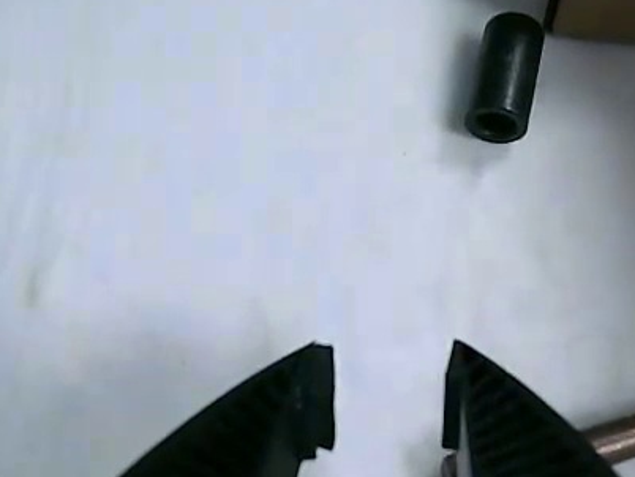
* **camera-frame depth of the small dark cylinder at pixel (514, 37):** 8.0 in
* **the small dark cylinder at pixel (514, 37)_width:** 0.6 in
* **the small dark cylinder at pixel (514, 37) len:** 1.5 in
